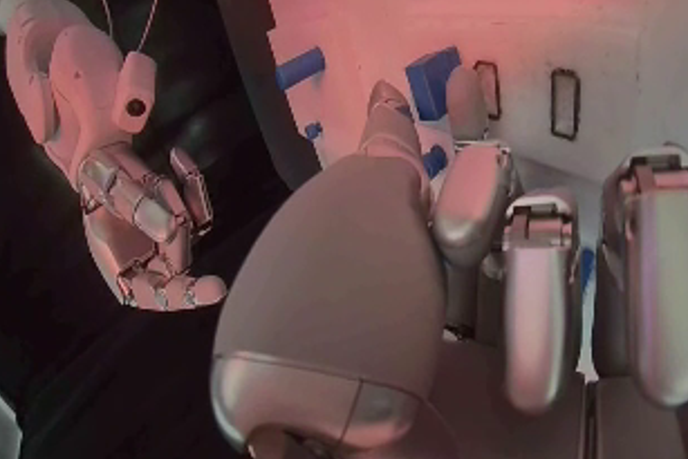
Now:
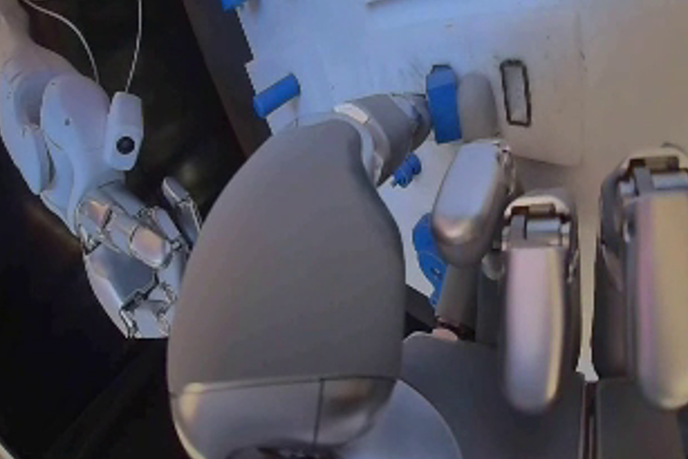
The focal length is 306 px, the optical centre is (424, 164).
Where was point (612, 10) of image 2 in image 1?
[674, 36]
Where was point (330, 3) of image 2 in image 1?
out of view
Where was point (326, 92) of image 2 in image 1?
[352, 72]
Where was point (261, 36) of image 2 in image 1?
[287, 5]
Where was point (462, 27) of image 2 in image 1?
[515, 27]
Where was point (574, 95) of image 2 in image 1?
[625, 116]
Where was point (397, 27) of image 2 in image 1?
[441, 16]
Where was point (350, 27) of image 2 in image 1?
[387, 8]
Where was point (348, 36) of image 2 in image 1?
[383, 17]
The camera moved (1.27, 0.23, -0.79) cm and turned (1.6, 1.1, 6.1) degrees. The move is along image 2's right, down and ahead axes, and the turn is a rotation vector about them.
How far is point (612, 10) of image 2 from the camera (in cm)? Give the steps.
In image 1: (674, 36)
Lens distortion: too large to triangulate
Estimated depth ≈ 8.8 cm
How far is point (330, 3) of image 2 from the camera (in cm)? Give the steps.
In image 1: out of view, so can't triangulate
Estimated depth ≈ 17.6 cm
